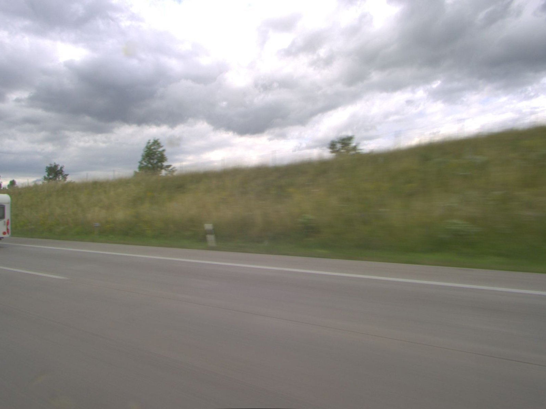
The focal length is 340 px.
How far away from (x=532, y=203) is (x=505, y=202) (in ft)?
3.05

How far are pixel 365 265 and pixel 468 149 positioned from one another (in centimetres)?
1513

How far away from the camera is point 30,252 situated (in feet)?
41.9

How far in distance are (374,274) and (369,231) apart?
669cm

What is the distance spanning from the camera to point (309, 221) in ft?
53.9

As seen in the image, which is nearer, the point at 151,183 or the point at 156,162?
the point at 151,183

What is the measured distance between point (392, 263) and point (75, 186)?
3996 centimetres

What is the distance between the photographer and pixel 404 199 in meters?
17.1

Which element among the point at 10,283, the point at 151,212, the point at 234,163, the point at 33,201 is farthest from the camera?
the point at 33,201

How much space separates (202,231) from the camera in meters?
19.0

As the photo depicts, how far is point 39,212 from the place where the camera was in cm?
3283

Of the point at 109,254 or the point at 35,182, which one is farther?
the point at 35,182

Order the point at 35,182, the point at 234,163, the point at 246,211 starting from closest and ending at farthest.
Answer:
the point at 246,211
the point at 234,163
the point at 35,182

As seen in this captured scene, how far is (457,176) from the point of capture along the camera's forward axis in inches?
707

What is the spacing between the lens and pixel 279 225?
1759 centimetres

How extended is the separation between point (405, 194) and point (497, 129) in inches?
369

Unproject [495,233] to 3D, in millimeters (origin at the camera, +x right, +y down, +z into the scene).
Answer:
(8444, 1056, 13206)

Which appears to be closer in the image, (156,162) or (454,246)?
(454,246)

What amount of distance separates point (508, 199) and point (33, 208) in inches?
1637

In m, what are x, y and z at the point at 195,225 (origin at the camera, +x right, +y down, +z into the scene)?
(-4.68, 1.22, 19.97)

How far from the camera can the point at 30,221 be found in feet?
98.6

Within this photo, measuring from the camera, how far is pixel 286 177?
23793mm

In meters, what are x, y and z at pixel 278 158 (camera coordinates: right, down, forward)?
(0.44, -3.55, 27.11)
